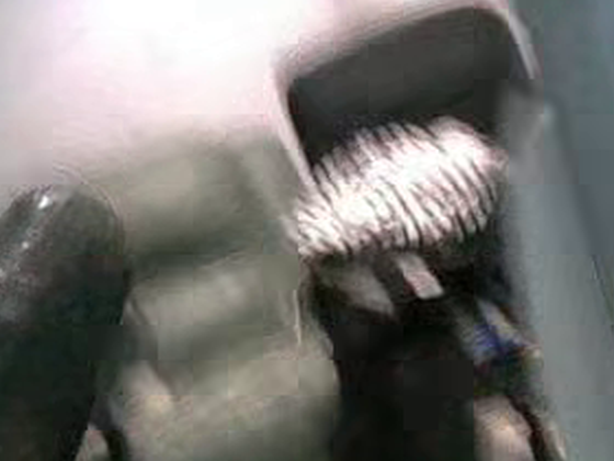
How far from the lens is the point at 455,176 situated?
111.0cm

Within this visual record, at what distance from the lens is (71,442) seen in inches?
3.26

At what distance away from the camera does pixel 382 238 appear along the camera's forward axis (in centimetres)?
105.5

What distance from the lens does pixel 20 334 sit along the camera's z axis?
0.076 metres

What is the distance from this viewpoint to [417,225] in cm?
107.2
